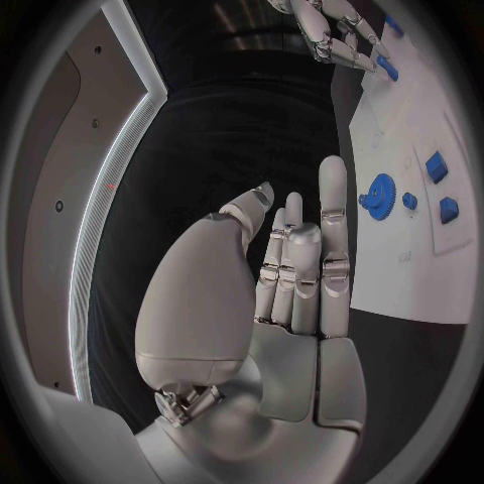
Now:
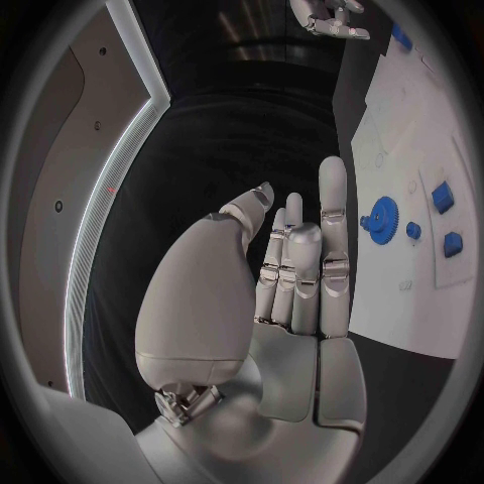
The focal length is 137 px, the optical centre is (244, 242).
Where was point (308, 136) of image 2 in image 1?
[306, 123]
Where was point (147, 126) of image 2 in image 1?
[145, 121]
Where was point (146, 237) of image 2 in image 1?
[148, 229]
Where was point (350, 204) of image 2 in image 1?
[349, 186]
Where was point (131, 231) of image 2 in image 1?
[133, 225]
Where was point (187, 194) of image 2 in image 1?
[187, 184]
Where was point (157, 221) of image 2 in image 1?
[159, 213]
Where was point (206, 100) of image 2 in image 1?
[203, 91]
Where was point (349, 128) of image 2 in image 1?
[347, 113]
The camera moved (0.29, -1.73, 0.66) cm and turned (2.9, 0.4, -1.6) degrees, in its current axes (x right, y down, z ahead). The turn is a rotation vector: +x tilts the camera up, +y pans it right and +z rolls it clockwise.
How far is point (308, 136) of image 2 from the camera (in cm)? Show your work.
In image 1: (306, 123)
Lens distortion: too large to triangulate
Depth by eye ≈ 66.4 cm
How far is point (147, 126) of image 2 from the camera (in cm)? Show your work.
In image 1: (145, 121)
Lens distortion: too large to triangulate
Depth by eye ≈ 90.5 cm
